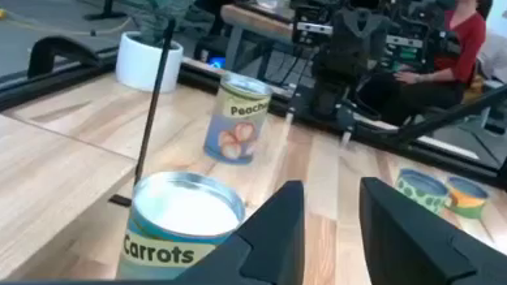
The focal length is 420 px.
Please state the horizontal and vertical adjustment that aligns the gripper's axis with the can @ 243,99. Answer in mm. 70 mm to the left and 89 mm down.
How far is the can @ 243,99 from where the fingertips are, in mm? 400 mm.
